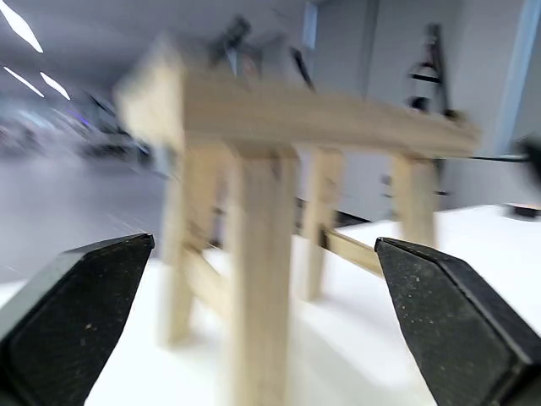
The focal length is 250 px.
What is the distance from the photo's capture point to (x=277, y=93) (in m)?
0.095

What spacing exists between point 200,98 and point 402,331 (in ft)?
0.310

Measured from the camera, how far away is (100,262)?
0.070m

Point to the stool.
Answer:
[254,254]

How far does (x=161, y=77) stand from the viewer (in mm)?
86

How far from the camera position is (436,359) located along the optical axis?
0.064 meters

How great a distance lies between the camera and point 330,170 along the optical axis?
290mm

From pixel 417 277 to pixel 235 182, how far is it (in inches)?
2.93

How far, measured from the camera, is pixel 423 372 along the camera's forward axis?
68 millimetres

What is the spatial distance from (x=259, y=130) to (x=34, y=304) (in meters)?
0.078

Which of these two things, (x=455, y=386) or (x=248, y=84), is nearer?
(x=455, y=386)

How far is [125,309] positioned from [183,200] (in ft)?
0.546

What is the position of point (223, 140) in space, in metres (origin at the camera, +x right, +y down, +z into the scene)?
(-0.016, -0.027, 0.087)

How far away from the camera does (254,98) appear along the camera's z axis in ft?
0.291

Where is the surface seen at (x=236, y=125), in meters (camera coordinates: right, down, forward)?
(-0.012, -0.033, 0.087)

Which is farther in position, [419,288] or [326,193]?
[326,193]

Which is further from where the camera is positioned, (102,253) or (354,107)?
(354,107)

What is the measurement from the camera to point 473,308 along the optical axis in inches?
2.16
